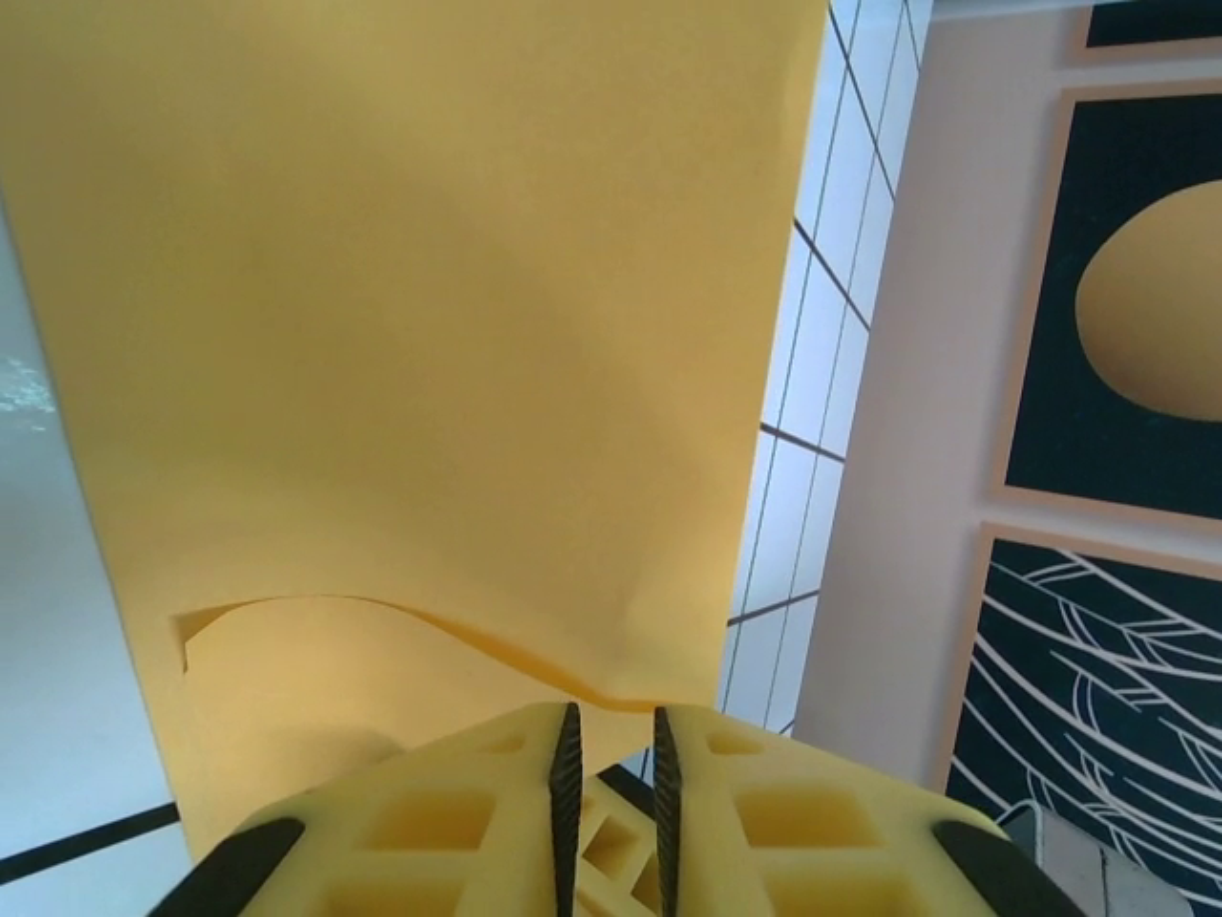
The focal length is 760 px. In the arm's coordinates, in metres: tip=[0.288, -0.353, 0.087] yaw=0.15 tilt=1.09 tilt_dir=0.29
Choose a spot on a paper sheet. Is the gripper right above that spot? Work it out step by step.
Paper sheet: at (405, 285)
Going straight down, the gripper lands at: (221, 595)
Error right in the image: about 0.049 m
Error up in the image: about 0.047 m
Image right, in the arm's axes = (cos(yaw), sin(yaw)) = (cos(0.15), sin(0.15)) = (0.989, 0.149)
Image up, in the arm's axes = (-sin(yaw), cos(yaw)) = (-0.149, 0.989)
Move = error right * image right + error up * image up = 0.049 * (0.989, 0.149) + 0.047 * (-0.149, 0.989) = (0.041, 0.054) m
Target = tip + move = (0.288, -0.353) + (0.041, 0.054) = (0.329, -0.299) m
Length of the move = sqrt(0.041^2 + 0.054^2) = 0.068 m
Lined up (within 0.02 m)? 0.068 >= 0.02, so no
